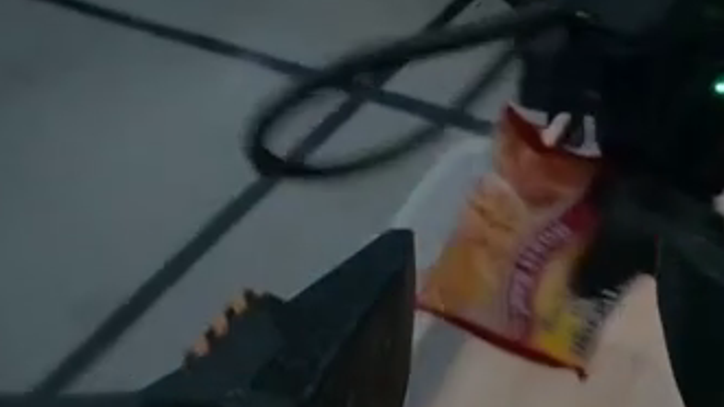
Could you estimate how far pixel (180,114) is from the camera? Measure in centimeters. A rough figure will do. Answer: 232 cm, roughly.
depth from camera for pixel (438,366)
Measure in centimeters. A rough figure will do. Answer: Estimated at 52 cm.
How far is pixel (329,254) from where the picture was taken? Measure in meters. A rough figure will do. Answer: The depth is 1.81 m.
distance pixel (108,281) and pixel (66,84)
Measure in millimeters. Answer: Roughly 966 mm.
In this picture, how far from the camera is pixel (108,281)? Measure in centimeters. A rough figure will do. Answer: That's 187 cm.
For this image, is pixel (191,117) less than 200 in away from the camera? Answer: Yes.
